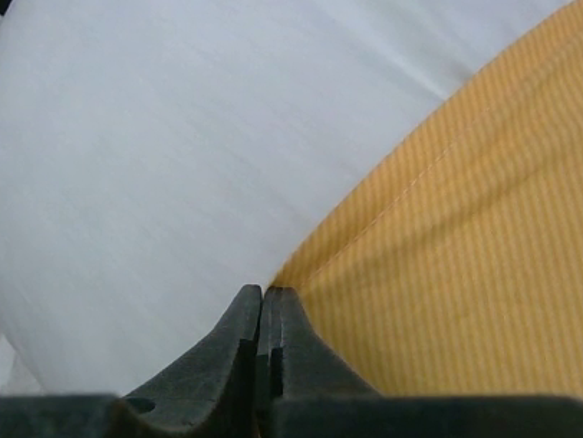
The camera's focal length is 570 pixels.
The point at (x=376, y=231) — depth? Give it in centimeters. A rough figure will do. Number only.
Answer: 16
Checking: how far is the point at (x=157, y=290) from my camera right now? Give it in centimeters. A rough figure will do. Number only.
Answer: 20
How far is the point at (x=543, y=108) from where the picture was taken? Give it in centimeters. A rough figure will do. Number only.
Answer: 17
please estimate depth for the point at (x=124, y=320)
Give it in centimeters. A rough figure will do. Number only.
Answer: 21
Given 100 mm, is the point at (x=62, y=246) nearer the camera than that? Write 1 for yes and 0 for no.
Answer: 0
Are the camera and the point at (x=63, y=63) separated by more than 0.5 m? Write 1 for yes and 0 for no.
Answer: 0
